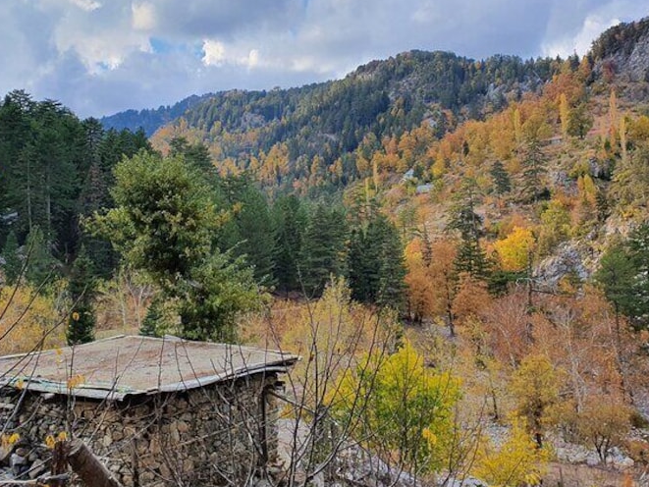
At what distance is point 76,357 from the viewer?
9.64 m

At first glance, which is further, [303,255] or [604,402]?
[303,255]

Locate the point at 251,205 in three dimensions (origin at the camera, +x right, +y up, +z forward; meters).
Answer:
(-6.02, 3.11, 41.16)

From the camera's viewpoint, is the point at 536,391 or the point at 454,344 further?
the point at 454,344

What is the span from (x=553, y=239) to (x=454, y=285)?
2064 cm

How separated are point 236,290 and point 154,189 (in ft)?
11.7

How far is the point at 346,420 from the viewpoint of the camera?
2.97 m

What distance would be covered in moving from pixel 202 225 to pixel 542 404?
48.8 feet

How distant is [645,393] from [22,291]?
123ft

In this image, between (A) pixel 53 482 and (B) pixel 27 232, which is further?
(B) pixel 27 232

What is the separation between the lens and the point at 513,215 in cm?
7067

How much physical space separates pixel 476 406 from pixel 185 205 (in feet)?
55.2

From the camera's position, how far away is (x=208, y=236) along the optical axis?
46.9ft

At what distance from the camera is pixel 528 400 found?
19.6 m

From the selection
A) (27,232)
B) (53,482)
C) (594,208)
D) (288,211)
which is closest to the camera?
(53,482)

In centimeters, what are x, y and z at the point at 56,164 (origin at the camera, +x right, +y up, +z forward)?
(-2280, 671, 4204)

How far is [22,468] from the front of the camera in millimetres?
7845

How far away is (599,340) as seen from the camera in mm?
32603

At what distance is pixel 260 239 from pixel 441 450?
88.8 ft

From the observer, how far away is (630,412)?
85.8 feet

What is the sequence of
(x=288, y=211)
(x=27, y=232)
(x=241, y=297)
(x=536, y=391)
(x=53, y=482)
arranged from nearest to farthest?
(x=53, y=482)
(x=241, y=297)
(x=536, y=391)
(x=27, y=232)
(x=288, y=211)

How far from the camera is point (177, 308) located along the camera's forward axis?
1387cm

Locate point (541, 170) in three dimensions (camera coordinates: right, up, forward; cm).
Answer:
(3285, 1105, 7688)
